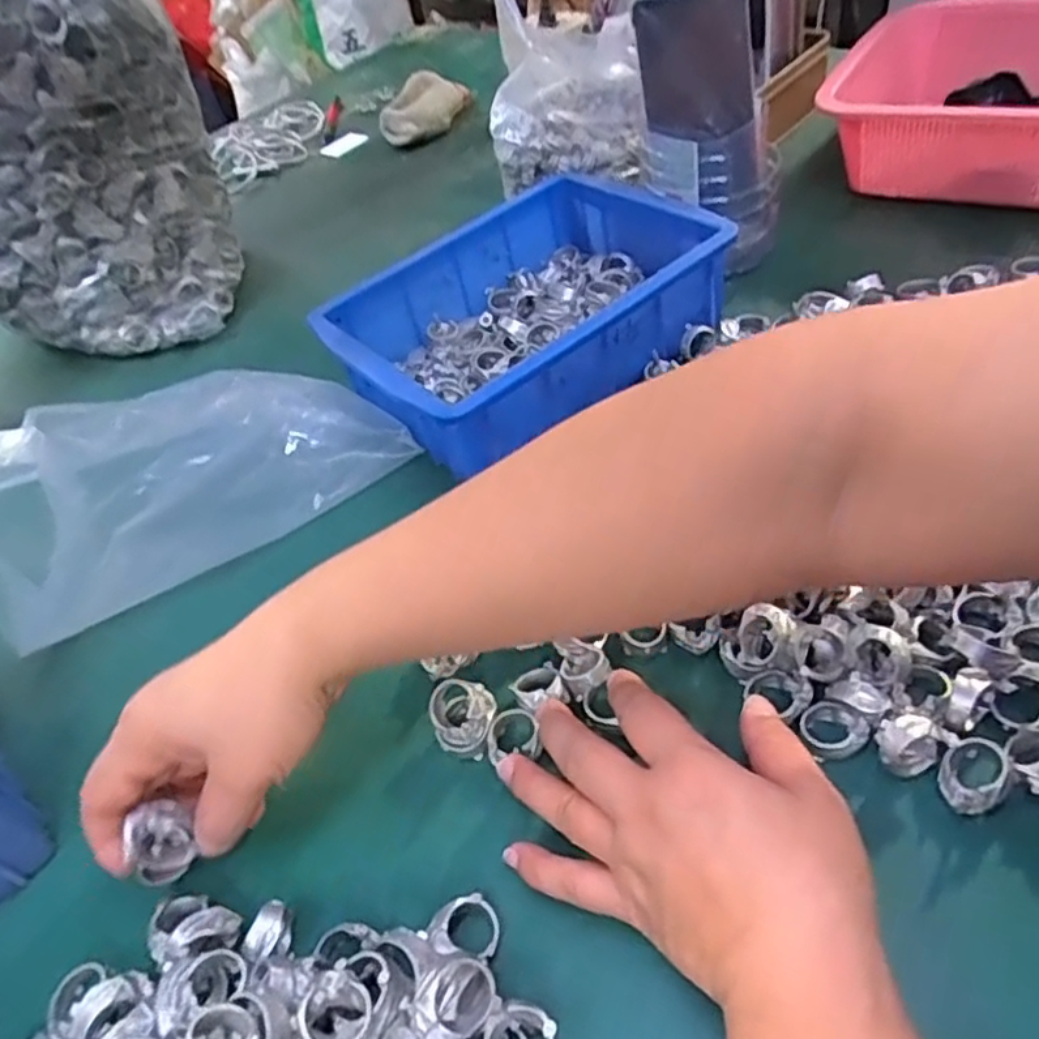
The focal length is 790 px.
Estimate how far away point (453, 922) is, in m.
0.296
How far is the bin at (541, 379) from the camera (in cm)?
54.3
